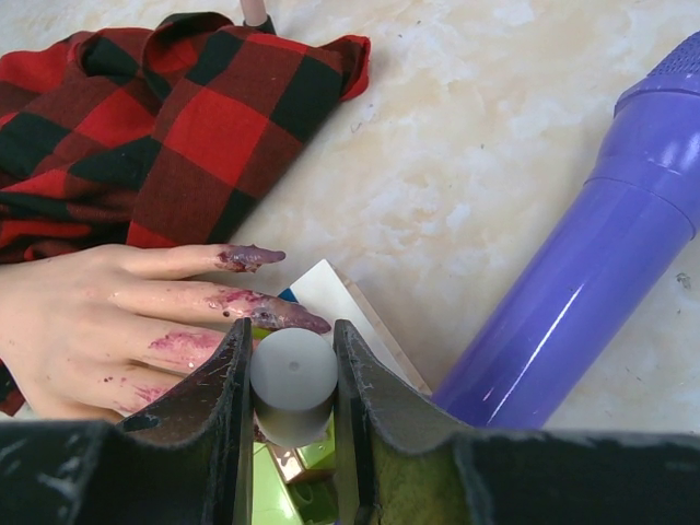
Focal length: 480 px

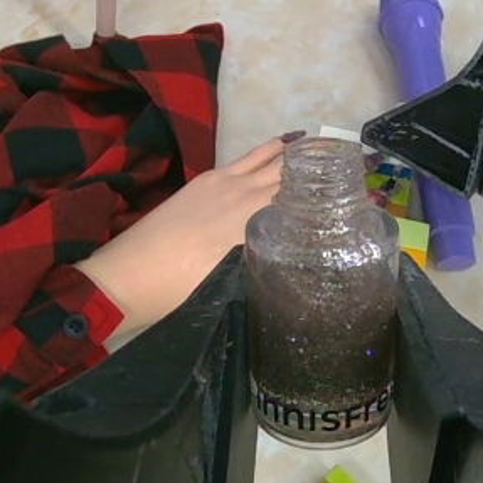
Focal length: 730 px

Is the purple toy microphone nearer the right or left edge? right
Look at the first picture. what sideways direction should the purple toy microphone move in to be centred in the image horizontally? left
